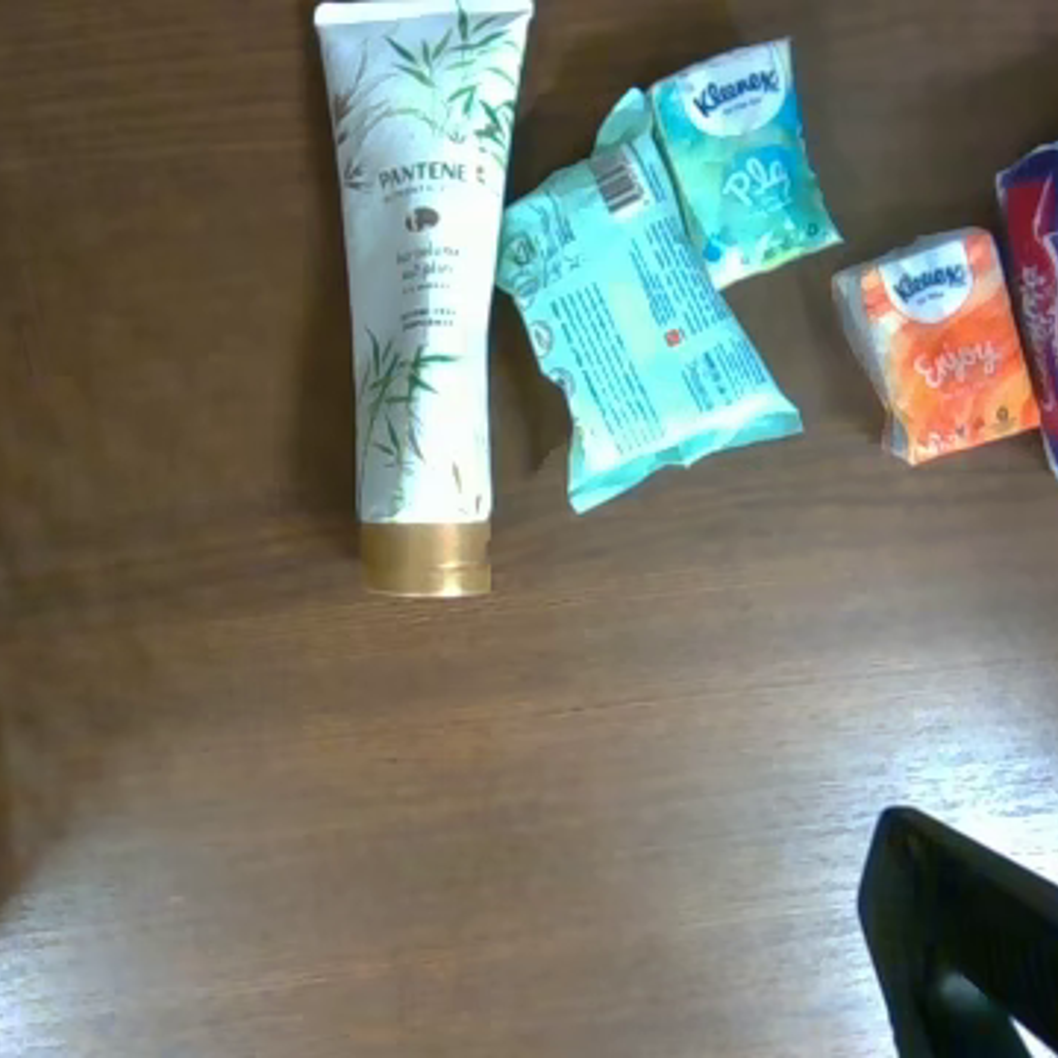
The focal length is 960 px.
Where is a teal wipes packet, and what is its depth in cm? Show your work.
Position in the image: (648, 357)
Edge pixels: (574, 164), (687, 464)
Size in pixels = √((687 - 574)² + (464 - 164)²) = 321 px
Real size ≈ 11.2 cm
Distance = focal length × real size / size in pixels = 960 × 11.2 / 321 = 33.5 cm
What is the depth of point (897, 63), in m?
0.351
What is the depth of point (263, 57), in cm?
35.0
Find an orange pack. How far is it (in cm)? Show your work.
Position in the image: (921, 298)
Edge pixels: (907, 246), (969, 446)
Size in pixels = √((969 - 907)² + (446 - 246)²) = 209 px
Real size ≈ 7.5 cm
Distance = focal length × real size / size in pixels = 960 × 7.5 / 209 = 34.4 cm
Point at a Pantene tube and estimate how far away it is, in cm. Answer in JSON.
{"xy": [427, 54], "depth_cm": 32.8}
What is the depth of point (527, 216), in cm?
33.8
